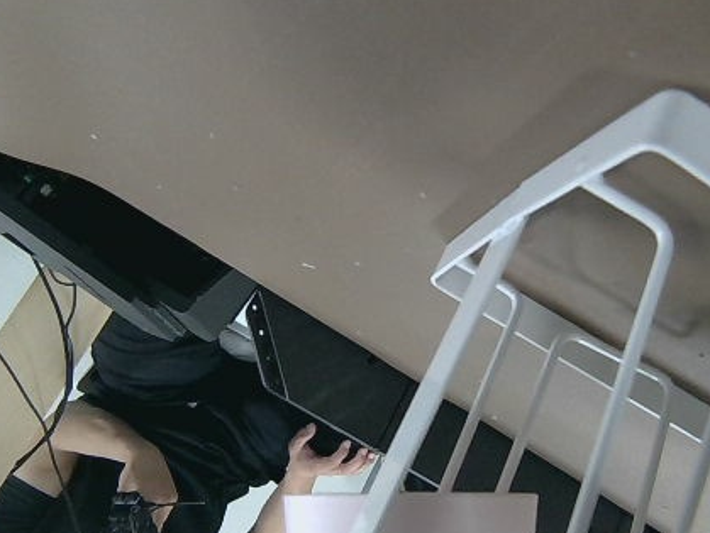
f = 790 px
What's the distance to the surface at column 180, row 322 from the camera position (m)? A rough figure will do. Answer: 0.49 meters
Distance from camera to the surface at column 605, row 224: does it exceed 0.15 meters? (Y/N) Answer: Y
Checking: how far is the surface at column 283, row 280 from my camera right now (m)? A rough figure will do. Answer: 0.40 meters
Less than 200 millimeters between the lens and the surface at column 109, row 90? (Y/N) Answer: N
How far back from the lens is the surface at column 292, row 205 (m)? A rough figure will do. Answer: 0.31 meters
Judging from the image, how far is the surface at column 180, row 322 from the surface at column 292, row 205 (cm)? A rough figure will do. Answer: 21 centimeters
